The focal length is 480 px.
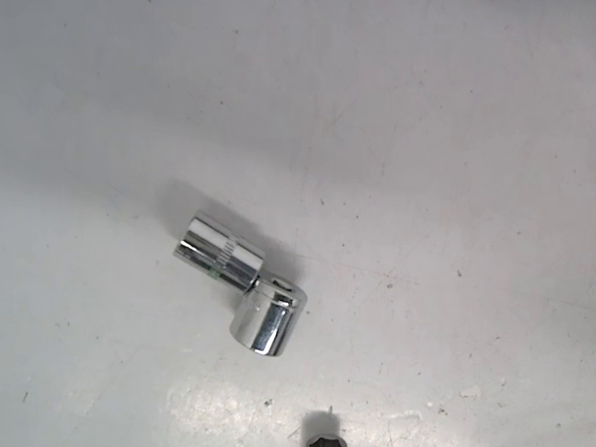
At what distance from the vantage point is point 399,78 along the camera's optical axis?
0.161 meters

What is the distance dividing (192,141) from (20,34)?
5.1cm

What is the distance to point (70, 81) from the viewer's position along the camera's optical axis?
15.1 cm

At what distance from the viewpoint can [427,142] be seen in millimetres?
166

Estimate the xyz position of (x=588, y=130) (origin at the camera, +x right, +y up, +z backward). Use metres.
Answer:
(0.109, 0.033, -0.172)

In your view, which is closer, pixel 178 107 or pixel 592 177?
pixel 178 107

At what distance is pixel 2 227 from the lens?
15.5 cm

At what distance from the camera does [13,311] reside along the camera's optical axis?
160 mm

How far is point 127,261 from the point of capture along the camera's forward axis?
16.1cm

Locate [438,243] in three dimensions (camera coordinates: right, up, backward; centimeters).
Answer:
(5.3, -0.7, -17.3)

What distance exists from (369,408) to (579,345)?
0.309ft

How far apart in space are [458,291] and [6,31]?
0.531 feet

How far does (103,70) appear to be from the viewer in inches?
5.97

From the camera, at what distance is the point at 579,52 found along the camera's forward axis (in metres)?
0.167

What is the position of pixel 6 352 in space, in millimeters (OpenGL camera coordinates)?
(-91, -39, -161)

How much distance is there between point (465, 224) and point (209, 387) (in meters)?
0.108

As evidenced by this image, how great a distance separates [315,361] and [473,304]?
0.064 metres

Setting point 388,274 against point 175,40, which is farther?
point 388,274

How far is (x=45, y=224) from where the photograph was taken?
15.7 cm

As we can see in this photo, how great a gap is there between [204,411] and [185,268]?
5.0 cm
